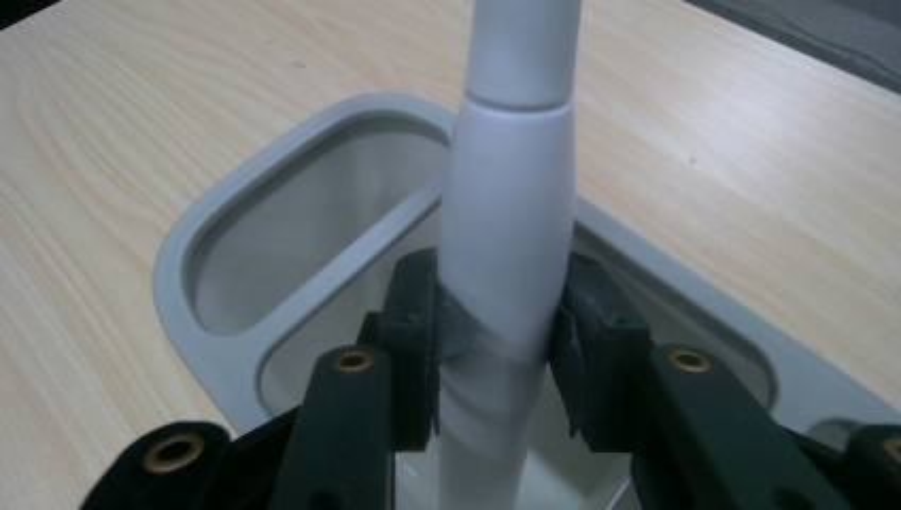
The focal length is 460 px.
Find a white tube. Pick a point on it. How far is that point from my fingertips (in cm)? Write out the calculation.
Where the fingertips would meet: at (485, 290), depth ≈ 11.2 cm
White tube: at (508, 200), depth ≈ 7.8 cm
Ahead = object depth - fingertip depth = 7.8 - 11.2 = -3.4 cm
Right of the fingertips ≈ 0.1 cm
Down from the fingertips ≈ -1.8 cm
Total distance = √(ahead² + right² + down²) = √((-3.4)² + 0.1² + (-1.8)²) = 3.8 cm
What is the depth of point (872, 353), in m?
0.194
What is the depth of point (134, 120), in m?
0.267
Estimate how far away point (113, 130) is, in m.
0.264
